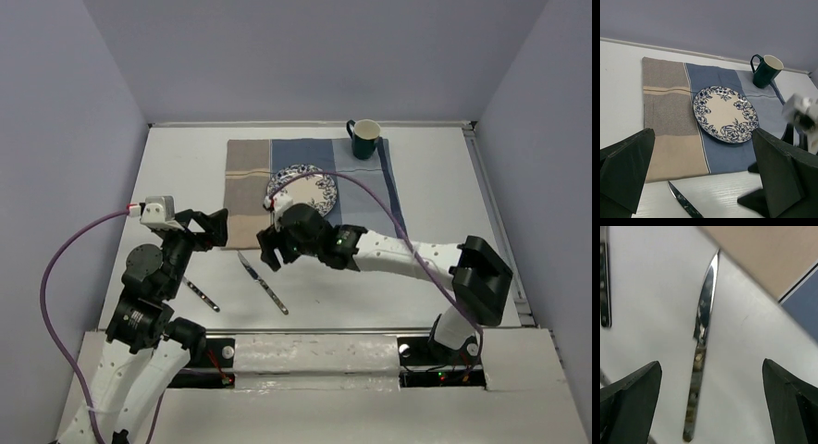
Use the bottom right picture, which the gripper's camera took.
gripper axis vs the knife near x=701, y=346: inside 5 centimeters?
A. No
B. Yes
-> A.
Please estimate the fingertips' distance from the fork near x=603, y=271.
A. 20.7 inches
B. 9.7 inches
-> B.
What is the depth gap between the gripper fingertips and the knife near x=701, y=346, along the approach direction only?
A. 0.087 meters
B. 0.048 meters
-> A.
